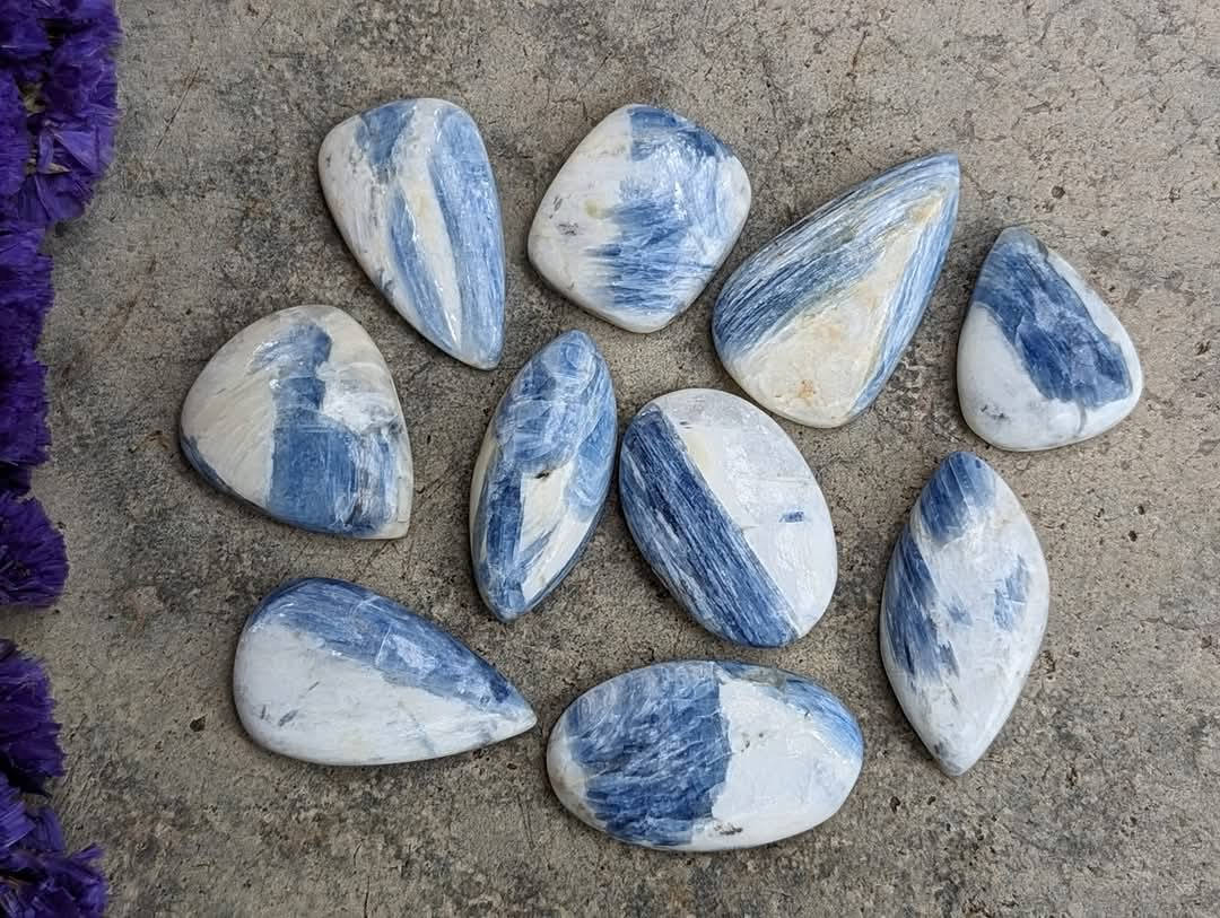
Operator: I'd like the distance from the camera to the blue and white gemstone @ 961,611.
(1) 20.3 cm
(2) 8.3 cm
(3) 13.0 cm
(4) 31.8 cm
Robot: (1)
Operator: How far is the blue and white gemstone @ 961,611 located from the surface at 996,689?
Robot: 0.9 cm
Operator: Please estimate how far the surface at 120,663 lies from the surface at 900,383.
(1) 5.3 cm
(2) 9.6 cm
Robot: (2)
Operator: What distance is the surface at 900,383 from the camera at?
(1) 21.4 cm
(2) 40.3 cm
Robot: (1)
Operator: How far away does the surface at 120,663 sit from the point where this was shot?
(1) 5.2 cm
(2) 20.6 cm
(3) 8.3 cm
(4) 13.0 cm
Robot: (2)
Operator: Tell me the distance from the camera to the surface at 996,689.
(1) 9.4 cm
(2) 20.3 cm
Robot: (2)
